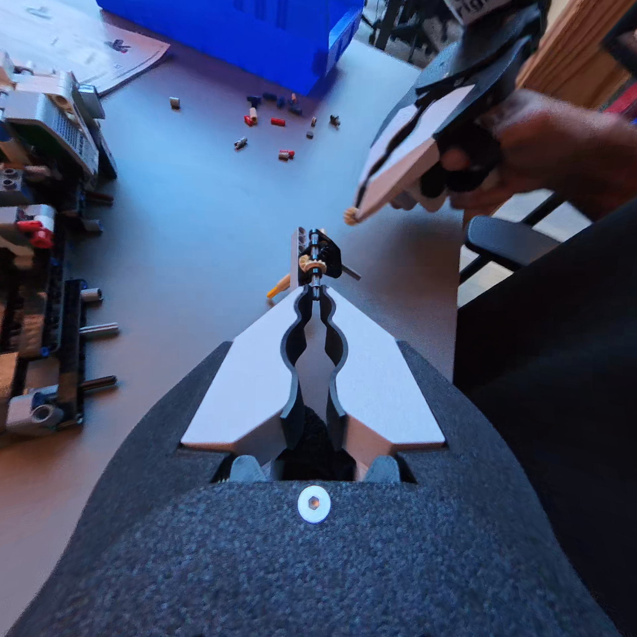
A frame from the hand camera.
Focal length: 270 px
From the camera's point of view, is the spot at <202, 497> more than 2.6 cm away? yes
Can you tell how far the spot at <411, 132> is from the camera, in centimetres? Approximately 17.9 cm.
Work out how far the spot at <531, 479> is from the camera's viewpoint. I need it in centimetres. Roughly 14.2 cm.
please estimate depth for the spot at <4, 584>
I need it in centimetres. 10.6 cm or so.
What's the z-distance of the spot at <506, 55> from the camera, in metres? I'd estimate 0.157 m.
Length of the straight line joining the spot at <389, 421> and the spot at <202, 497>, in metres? Roughly 0.045 m.
